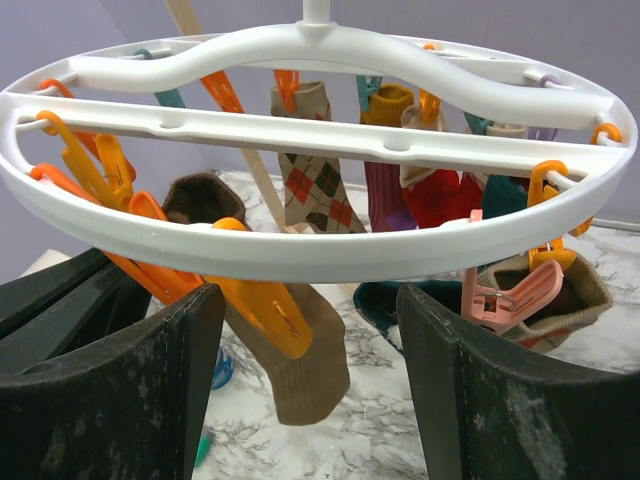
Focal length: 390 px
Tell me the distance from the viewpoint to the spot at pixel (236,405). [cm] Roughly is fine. 60
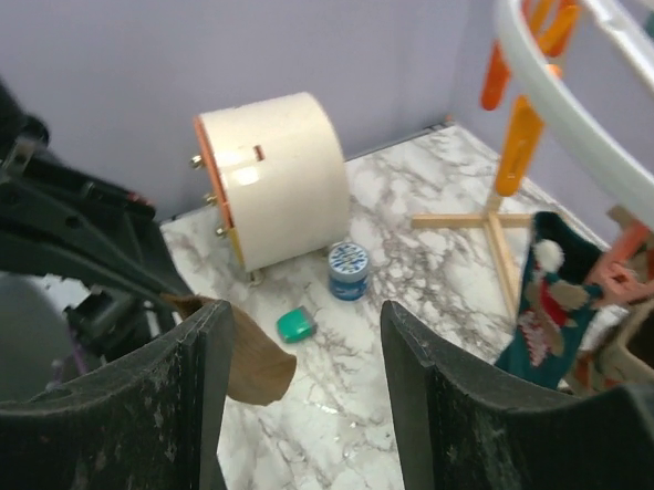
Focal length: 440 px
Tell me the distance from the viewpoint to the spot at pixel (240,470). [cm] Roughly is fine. 54
